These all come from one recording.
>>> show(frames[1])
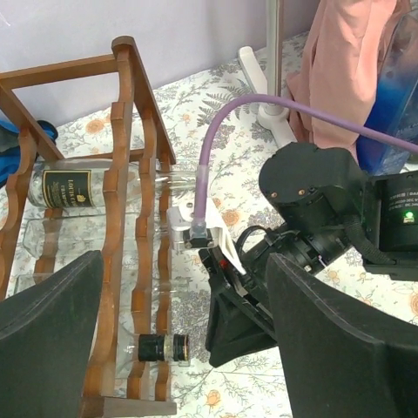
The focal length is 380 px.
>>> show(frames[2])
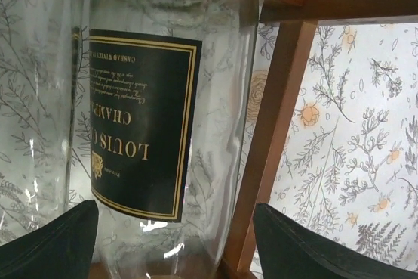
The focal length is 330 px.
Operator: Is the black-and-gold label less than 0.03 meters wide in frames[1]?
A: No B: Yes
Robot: A
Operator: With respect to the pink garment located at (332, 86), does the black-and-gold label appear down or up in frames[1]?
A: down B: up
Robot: A
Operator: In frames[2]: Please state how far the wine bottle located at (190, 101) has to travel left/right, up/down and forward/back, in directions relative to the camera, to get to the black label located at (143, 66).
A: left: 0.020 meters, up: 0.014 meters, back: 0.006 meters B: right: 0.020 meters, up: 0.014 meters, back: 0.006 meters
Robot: A
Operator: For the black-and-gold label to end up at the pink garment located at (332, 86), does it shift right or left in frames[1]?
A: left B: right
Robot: B
